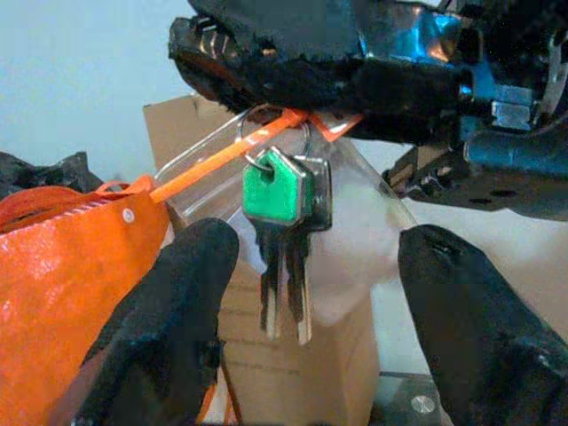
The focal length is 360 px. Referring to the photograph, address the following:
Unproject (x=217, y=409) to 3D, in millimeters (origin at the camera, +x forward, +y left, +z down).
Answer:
(369, 71, 199)

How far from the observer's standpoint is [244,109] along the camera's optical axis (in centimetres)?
9.8

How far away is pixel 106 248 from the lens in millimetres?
271

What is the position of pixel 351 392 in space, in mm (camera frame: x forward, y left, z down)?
(395, -70, 194)

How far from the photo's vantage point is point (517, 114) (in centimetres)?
8.2

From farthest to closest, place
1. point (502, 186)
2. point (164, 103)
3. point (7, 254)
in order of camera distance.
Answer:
1. point (164, 103)
2. point (7, 254)
3. point (502, 186)

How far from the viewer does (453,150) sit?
86 millimetres

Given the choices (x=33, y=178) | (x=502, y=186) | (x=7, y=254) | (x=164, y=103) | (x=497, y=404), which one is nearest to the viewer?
(x=497, y=404)

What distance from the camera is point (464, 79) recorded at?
0.272 ft

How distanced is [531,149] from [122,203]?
28.1 cm

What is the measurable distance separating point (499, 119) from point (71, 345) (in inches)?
10.75

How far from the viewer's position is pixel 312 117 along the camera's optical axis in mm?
94

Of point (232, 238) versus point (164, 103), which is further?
point (164, 103)

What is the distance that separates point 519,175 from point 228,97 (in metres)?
0.074

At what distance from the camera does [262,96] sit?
0.295ft

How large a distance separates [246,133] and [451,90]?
0.052 metres

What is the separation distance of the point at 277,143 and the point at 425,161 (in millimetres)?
41

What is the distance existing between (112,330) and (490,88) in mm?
93

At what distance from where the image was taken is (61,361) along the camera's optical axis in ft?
0.772

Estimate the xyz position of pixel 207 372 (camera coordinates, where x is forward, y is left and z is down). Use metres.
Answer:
(0.071, 0.016, 0.031)

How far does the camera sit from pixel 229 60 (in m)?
0.084

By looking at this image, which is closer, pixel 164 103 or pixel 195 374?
pixel 195 374

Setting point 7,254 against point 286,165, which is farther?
point 7,254
